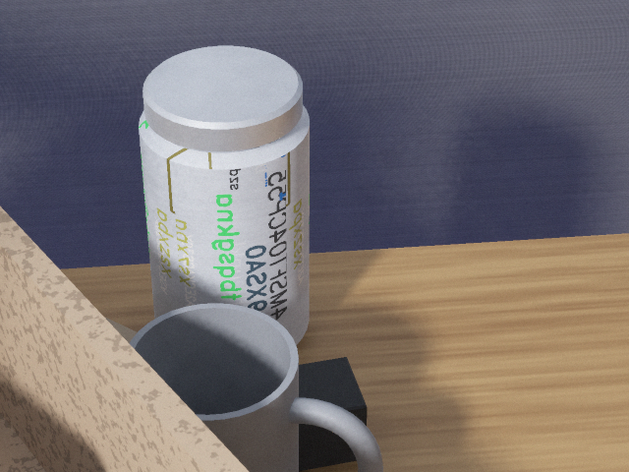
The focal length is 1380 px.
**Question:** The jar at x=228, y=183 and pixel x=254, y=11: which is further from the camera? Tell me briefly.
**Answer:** Pixel x=254, y=11.

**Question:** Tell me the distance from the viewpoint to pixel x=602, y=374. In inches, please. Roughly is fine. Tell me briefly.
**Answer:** 26 inches, roughly.

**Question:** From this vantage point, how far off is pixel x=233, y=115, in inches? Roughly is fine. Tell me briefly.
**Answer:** That's 23 inches.

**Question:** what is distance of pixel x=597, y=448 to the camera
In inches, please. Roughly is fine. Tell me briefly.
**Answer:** I'd estimate 24 inches.

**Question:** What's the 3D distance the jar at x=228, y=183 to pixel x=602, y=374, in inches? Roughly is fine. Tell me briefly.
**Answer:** Roughly 8 inches in a straight line.

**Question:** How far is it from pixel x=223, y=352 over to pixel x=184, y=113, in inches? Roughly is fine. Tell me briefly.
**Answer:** Around 4 inches, point to point.

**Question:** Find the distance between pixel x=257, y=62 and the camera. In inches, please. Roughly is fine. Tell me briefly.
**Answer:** Pixel x=257, y=62 sits about 24 inches away.

